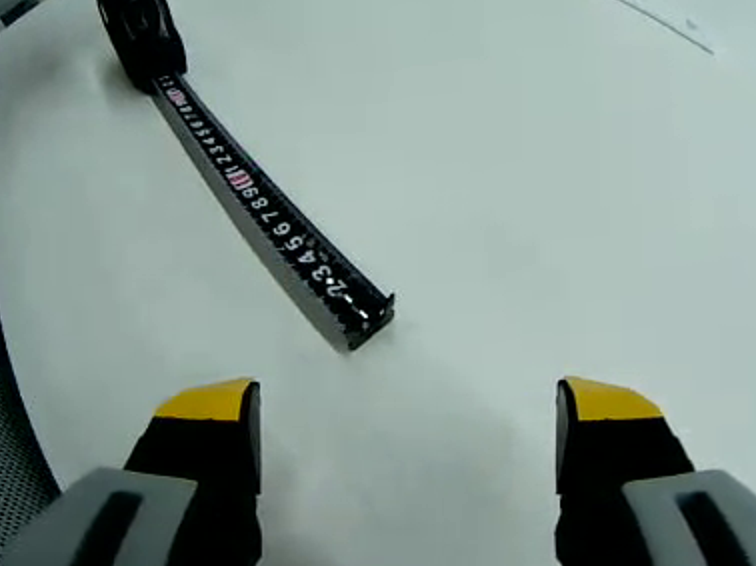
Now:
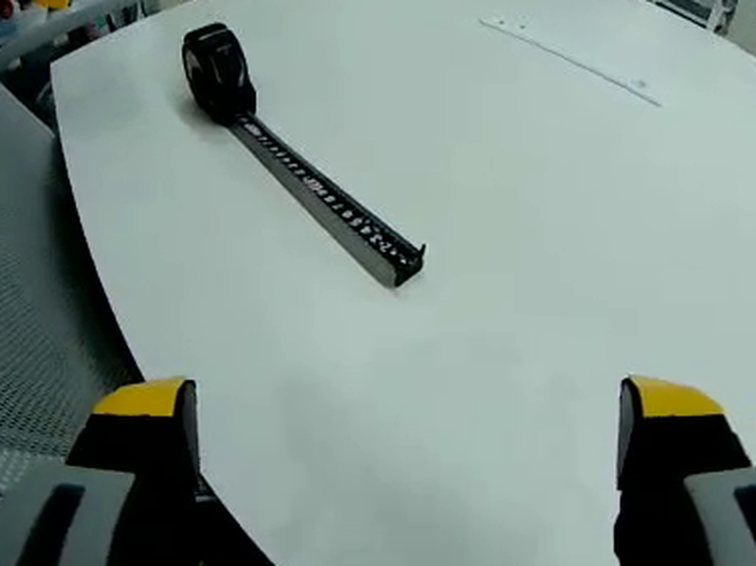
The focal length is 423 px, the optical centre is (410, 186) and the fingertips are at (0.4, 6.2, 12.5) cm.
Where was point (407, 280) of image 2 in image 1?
[366, 341]
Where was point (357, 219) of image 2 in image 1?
[295, 237]
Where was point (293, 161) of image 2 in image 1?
[218, 141]
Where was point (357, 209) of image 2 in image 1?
[297, 221]
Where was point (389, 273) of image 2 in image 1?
[340, 333]
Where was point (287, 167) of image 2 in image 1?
[207, 152]
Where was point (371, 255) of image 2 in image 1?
[315, 304]
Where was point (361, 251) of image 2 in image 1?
[302, 295]
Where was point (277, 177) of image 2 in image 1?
[198, 164]
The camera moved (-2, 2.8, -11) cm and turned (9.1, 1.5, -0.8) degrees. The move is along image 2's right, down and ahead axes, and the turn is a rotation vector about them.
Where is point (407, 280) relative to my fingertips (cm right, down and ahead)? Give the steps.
Match in image 1: (366, 341)
Lens distortion: small
Without the rotation = (366, 341) rotated by (-9.1, -1.5, 0.8) degrees = (348, 423)
Shift in y = 423 − 280 = 143 px
Pixels from centre = 423 − 186 = 237 px
Depth = (focal length × move down − pixels from centre × move ahead) ÷ shift = (423 × 2.8 − 237 × (-11)) ÷ 143 = (1184.4 − (-2607)) ÷ 143 = 3791.4 ÷ 143 = 26.5 cm
Right of the camera = (x − centre x) × depth ÷ focal length = (407 − 410) × 26.5 ÷ 423 = -0.2 cm
Down from the camera = (y − centre y) × depth ÷ focal length = (280 − 186) × 26.5 ÷ 423 = 5.9 cm
Offset = (right, down, depth) − fingertips = (-0.2, 5.9, 26.5) − (0.4, 6.2, 12.5) = (-0.6, -0.3, 14.0) cm
Would the fingertips close on that exact spot? no
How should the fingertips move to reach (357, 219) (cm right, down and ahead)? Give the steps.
Match in image 1: (295, 237)
Lens distortion: small
Without the rotation = (295, 237) rotated by (-9.1, -1.5, 0.8) degrees = (278, 306)
Shift in y = 306 − 219 = 87 px
Pixels from centre = 306 − 186 = 120 px
Depth = (focal length × move down − pixels from centre × move ahead) ÷ shift = (423 × 2.8 − 120 × (-11)) ÷ 87 = (1184.4 − (-1320)) ÷ 87 = 2504.4 ÷ 87 = 28.8 cm
Right of the camera = (x − centre x) × depth ÷ focal length = (357 − 410) × 28.8 ÷ 423 = -3.6 cm
Down from the camera = (y − centre y) × depth ÷ focal length = (219 − 186) × 28.8 ÷ 423 = 2.2 cm
Offset = (right, down, depth) − fingertips = (-3.6, 2.2, 28.8) − (0.4, 6.2, 12.5) = (-4.0, -4.0, 16.3) cm
Would the fingertips close on that exact spot? no
